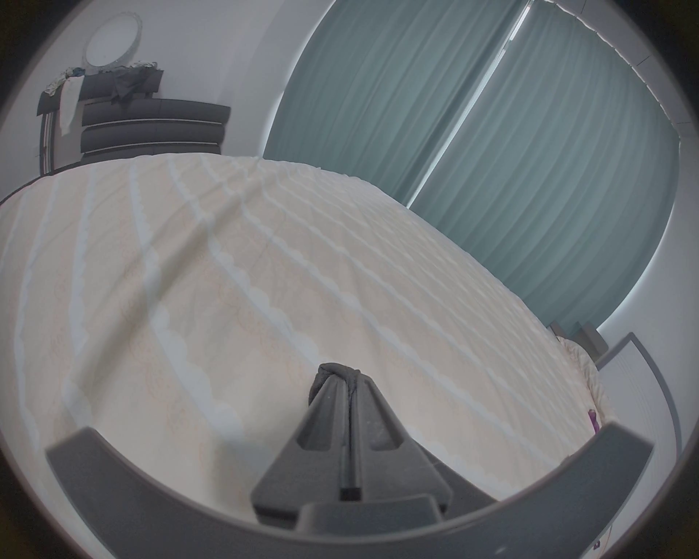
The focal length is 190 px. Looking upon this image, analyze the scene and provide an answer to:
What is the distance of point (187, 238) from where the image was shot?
158 mm

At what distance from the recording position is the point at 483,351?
25.3 cm

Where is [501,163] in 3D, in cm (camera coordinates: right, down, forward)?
(93.0, -71.1, 83.8)

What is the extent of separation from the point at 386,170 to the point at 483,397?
4.583 feet

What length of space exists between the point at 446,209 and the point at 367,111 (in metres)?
0.911

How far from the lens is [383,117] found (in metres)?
1.064

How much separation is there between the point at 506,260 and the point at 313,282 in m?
1.385

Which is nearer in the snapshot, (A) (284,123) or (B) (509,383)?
(B) (509,383)

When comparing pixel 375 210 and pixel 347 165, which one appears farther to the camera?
pixel 347 165

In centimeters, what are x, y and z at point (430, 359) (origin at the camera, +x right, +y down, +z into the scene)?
(9.1, 9.0, 19.2)

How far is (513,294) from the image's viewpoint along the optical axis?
0.774m

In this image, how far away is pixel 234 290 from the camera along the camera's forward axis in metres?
0.147

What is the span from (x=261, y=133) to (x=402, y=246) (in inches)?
77.31

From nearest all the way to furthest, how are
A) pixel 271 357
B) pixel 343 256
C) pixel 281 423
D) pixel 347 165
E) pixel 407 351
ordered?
pixel 281 423 < pixel 271 357 < pixel 407 351 < pixel 343 256 < pixel 347 165

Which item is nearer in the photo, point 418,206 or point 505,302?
point 505,302

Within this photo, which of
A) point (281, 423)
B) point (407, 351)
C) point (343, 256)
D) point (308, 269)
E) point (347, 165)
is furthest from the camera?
point (347, 165)

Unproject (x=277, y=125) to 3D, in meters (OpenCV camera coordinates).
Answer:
(-0.678, -1.475, 1.436)

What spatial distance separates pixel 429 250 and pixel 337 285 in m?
0.398

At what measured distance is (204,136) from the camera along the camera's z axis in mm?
1068

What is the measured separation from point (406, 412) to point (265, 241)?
0.753 ft

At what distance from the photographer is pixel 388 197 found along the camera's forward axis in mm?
918

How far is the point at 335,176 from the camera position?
2.367 feet

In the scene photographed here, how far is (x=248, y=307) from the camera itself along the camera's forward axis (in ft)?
0.470
